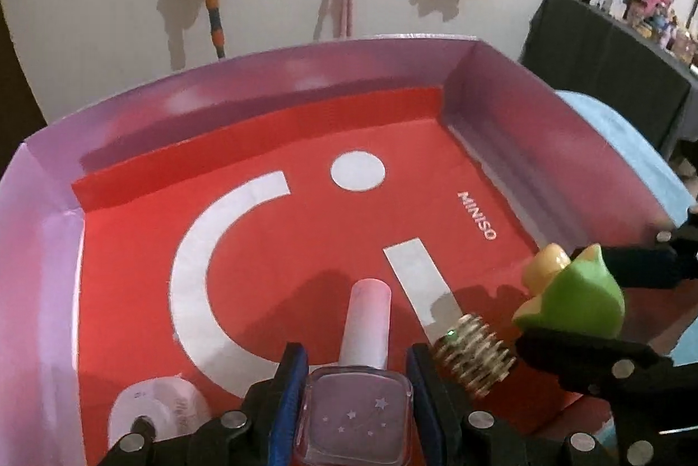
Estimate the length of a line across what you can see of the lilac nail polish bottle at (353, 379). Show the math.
True size: about 3.2 cm
Opposite edges: (308, 378), (409, 381)
Size in the image = sqrt((409 - 308)^2 + (381 - 378)^2) = 101 px
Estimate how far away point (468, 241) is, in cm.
17.9
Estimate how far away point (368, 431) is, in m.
0.09
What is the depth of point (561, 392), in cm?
13.4
